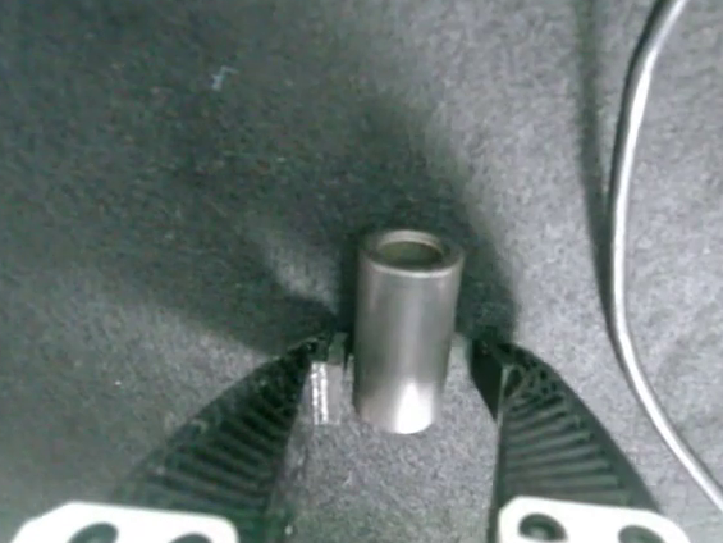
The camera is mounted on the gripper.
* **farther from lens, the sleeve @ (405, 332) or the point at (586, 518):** the sleeve @ (405, 332)
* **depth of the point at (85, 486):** 7.7in
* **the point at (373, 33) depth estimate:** 4.7in
